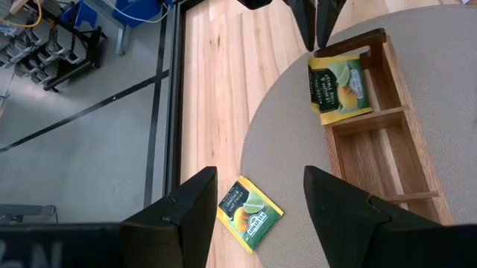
Going to the yellow-green packet located at 249,213 after the lemon tea packet located at 338,92, would the gripper head right or left? Answer: left
Suppose a light puff of air blows the yellow-green packet located at 249,213 slightly toward the camera's right. Do the yellow-green packet located at 249,213 and the lemon tea packet located at 338,92 end up further apart or closer together? Answer: closer together
